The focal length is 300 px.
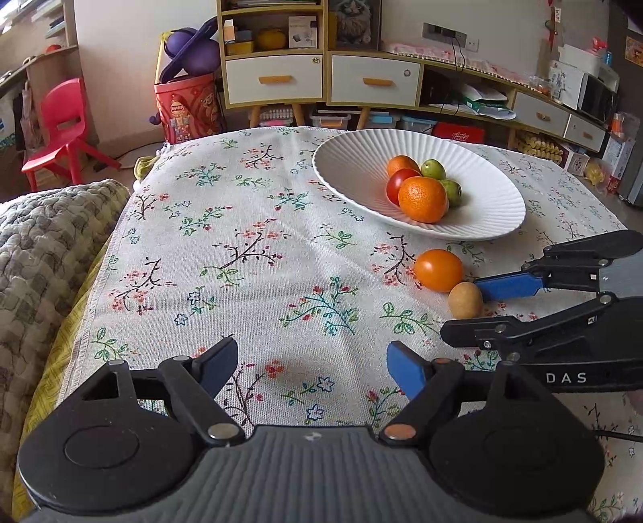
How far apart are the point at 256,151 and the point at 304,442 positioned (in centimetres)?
35.0

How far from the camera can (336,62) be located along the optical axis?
35.15 inches

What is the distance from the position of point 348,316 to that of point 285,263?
2.46 inches

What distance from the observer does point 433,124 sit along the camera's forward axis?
1.15m

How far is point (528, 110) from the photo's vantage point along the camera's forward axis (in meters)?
1.03

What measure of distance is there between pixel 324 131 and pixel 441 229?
0.26 m

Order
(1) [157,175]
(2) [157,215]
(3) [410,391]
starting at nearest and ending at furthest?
(3) [410,391] → (2) [157,215] → (1) [157,175]

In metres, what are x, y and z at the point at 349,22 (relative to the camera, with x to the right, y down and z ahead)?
(0.160, -1.087, 0.941)

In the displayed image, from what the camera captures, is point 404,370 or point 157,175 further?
point 157,175

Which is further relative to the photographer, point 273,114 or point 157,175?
point 273,114

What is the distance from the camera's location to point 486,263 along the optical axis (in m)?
0.22

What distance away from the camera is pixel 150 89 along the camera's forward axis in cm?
104.8

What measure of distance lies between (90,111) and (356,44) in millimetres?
1334

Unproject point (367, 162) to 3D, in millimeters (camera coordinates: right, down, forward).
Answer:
(59, -120, 299)

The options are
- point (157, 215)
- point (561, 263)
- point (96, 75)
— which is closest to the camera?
point (561, 263)

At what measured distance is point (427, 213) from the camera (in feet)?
0.71

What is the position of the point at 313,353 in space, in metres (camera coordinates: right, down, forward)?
(0.001, 0.045, 0.171)

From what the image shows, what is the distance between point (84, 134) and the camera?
0.83 metres

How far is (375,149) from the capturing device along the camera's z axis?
311 millimetres

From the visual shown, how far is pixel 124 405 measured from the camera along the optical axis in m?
0.06

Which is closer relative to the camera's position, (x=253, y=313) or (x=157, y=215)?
(x=253, y=313)

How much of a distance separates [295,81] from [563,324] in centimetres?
113.4

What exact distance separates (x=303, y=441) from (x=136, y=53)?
156.3 centimetres
